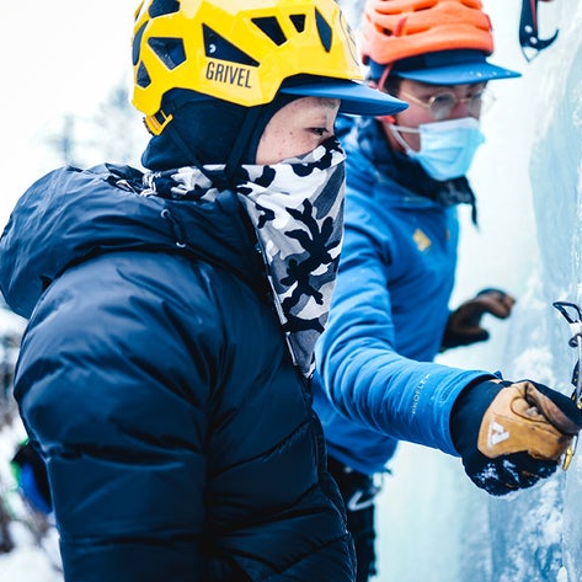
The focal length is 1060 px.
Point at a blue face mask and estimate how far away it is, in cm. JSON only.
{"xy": [444, 147], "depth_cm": 170.8}
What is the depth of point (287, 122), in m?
1.26
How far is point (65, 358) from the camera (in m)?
1.06
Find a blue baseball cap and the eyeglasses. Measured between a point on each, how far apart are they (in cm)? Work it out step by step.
Blue baseball cap: pixel (444, 68), depth ≈ 169.8 cm
Eyeglasses: pixel (450, 102), depth ≈ 171.2 cm
Difference in the image plane ≈ 5.4 cm
Depth difference = 171.2 - 169.8 = 1.4 cm
Straight-line distance = √(difference in the image plane² + depth difference²) = √(5.4² + 1.4²) = 5.6 cm
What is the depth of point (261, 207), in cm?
124.3
